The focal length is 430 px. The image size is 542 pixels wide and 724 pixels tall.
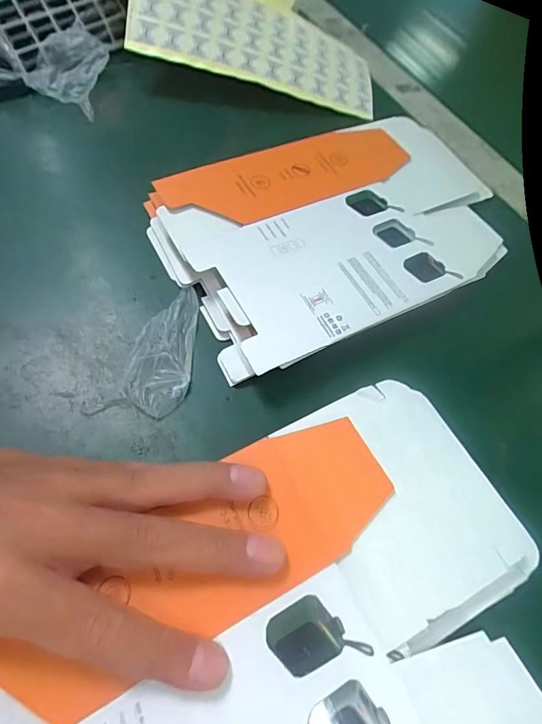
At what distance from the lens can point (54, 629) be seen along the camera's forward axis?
13.6 centimetres

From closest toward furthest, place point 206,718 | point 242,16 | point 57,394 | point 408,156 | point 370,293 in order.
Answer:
1. point 206,718
2. point 57,394
3. point 370,293
4. point 408,156
5. point 242,16

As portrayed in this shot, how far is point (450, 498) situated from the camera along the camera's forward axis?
0.185 metres

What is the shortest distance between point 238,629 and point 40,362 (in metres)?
0.170

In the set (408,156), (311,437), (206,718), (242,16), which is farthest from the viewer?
(242,16)

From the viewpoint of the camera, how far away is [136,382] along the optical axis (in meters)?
0.229

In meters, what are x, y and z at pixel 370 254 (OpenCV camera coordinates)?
(0.063, -0.068, 0.270)

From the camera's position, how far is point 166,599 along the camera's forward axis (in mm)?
163

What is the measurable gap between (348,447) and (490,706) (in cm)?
10.4

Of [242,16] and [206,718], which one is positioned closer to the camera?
[206,718]

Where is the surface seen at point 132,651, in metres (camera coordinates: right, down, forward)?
(-0.046, 0.095, 0.140)

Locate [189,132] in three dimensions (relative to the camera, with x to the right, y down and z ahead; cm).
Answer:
(-7.2, -20.1, 37.4)

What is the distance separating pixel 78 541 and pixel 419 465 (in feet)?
0.470

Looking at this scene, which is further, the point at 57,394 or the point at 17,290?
the point at 17,290

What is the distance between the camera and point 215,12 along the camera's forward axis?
0.381 metres

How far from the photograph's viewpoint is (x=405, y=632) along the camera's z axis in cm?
16.3

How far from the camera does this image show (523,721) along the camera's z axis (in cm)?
15.2

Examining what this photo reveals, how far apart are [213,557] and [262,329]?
116 mm

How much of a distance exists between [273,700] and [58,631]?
78 mm

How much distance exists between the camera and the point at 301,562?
0.171 meters

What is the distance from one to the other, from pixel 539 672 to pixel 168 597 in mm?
156

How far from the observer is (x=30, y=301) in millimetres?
257

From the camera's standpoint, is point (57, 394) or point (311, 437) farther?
point (57, 394)
